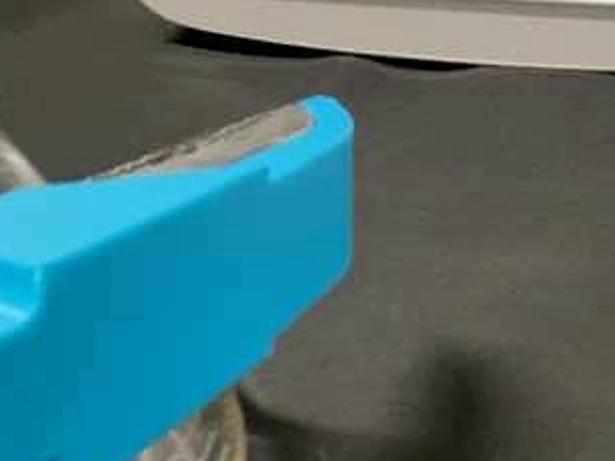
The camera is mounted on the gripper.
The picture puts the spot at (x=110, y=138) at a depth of 326 millimeters.
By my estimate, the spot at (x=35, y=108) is 349 millimeters from the camera.
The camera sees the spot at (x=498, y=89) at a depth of 315 millimeters.
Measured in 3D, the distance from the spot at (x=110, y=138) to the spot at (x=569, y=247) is 169 millimeters.
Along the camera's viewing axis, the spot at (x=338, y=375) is 227 millimeters out.
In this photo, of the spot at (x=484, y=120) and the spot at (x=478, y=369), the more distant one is the spot at (x=484, y=120).
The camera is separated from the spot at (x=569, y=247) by 250 millimeters.
